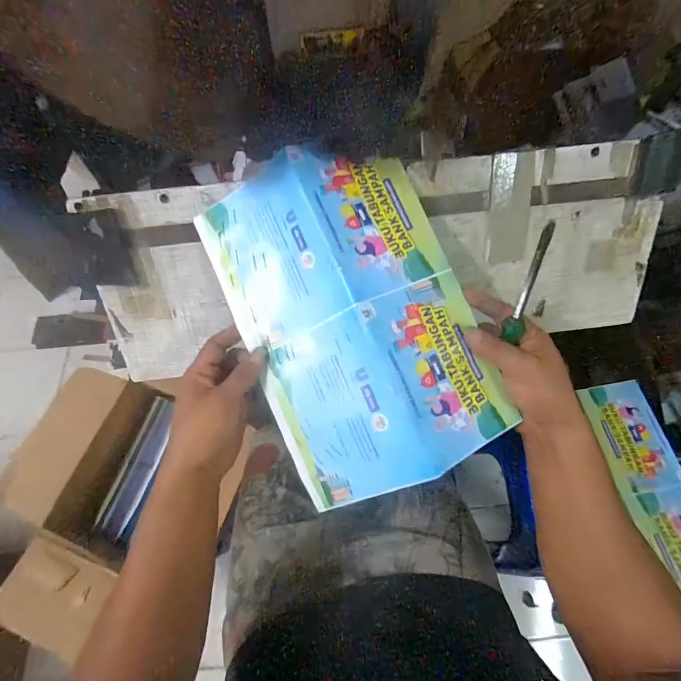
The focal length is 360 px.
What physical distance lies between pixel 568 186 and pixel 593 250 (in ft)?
0.28

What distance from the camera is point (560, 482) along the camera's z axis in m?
0.32

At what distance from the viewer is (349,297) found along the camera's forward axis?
0.998 ft

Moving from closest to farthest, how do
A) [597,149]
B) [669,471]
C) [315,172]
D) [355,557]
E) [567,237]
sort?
[315,172]
[597,149]
[567,237]
[355,557]
[669,471]

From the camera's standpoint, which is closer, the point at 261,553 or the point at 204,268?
the point at 204,268

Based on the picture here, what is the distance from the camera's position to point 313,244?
0.31m

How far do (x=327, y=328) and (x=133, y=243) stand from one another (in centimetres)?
22.0

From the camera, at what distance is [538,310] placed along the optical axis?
16.73 inches

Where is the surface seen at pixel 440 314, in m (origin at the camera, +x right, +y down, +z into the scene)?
(0.090, -0.024, 0.328)

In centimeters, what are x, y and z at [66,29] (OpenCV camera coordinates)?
(-21.1, -24.0, 27.8)

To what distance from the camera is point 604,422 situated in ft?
1.78

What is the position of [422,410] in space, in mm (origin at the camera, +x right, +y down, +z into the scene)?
(68, 58, 298)

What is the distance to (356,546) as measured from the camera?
0.46m

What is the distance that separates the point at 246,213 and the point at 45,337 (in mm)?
1233

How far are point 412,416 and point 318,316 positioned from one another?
0.12 meters

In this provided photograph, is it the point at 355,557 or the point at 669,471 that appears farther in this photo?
the point at 669,471

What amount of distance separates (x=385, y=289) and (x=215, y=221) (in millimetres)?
180

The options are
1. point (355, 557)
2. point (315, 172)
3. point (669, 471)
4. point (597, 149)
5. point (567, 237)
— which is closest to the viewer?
point (315, 172)

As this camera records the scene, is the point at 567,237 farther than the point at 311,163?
Yes

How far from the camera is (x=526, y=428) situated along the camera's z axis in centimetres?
32.9

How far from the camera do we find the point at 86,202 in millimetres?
342

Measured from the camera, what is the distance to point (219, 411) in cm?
31.0

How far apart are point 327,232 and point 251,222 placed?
81mm
